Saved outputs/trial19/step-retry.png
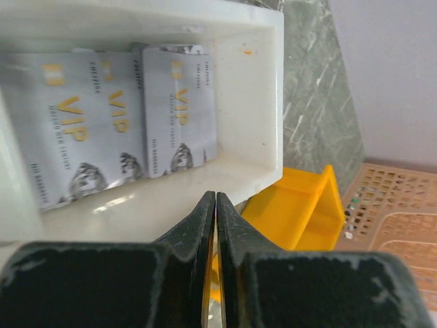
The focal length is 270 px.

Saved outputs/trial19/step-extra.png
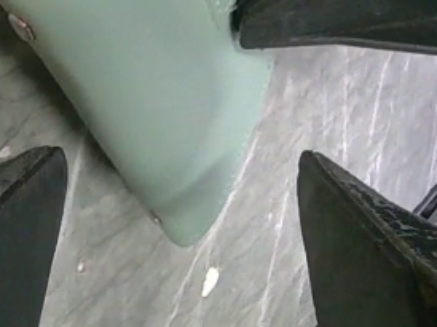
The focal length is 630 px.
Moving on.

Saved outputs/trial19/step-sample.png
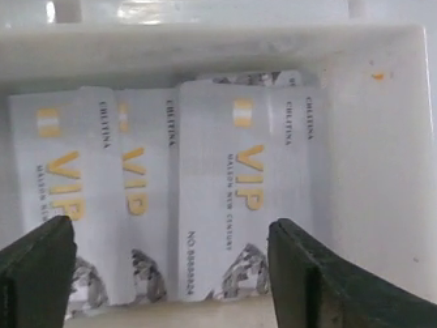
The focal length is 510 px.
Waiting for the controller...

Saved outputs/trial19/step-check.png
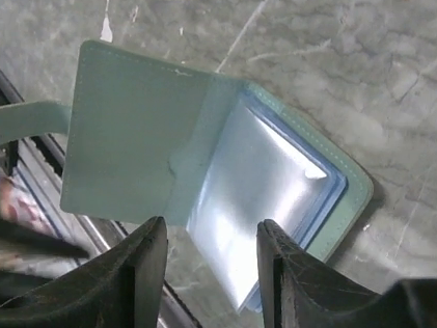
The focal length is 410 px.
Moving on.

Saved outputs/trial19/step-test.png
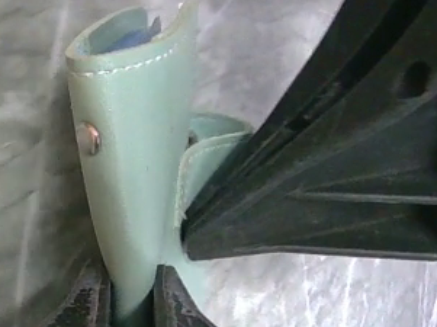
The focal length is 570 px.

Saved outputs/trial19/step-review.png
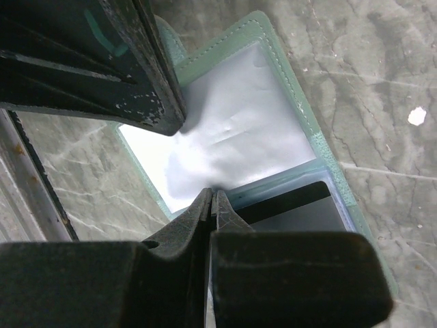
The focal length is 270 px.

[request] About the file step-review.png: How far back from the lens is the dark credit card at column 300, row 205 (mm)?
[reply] Estimated at 142 millimeters.
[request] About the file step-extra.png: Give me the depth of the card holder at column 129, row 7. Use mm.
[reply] Close to 130 millimeters.
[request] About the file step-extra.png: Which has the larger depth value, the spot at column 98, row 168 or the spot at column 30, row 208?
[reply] The spot at column 98, row 168 is further away.
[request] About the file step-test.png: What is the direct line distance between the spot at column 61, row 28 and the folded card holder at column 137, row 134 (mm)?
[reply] roughly 69 millimeters
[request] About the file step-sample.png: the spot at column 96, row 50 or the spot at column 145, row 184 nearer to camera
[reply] The spot at column 96, row 50 is the nearer one.
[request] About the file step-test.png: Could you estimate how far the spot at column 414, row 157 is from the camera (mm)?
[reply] It's roughly 162 millimeters from the lens.
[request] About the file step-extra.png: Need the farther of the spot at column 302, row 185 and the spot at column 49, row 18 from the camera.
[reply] It would be the spot at column 302, row 185.
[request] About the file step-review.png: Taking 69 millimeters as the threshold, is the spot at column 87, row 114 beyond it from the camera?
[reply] Yes.
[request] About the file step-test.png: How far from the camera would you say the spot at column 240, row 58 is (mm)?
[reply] Looks like 238 millimeters.
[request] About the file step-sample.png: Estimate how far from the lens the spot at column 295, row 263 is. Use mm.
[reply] Depth: 108 millimeters.
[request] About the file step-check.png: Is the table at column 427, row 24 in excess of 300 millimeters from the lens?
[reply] No.
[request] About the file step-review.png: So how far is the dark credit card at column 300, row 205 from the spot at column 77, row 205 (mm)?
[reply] Roughly 154 millimeters in a straight line.
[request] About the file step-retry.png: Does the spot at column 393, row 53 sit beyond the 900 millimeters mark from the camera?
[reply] No.
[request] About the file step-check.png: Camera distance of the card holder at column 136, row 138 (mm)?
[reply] Around 206 millimeters.
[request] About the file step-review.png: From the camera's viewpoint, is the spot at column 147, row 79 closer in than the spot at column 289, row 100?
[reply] Yes.
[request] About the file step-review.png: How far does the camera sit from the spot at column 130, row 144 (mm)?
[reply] Its depth is about 159 millimeters.
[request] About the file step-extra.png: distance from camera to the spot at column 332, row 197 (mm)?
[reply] About 121 millimeters from the camera.
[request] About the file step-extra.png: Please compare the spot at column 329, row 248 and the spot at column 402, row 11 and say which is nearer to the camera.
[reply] Looks like the spot at column 329, row 248.
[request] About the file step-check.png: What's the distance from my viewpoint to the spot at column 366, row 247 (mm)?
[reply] It's about 169 millimeters away.
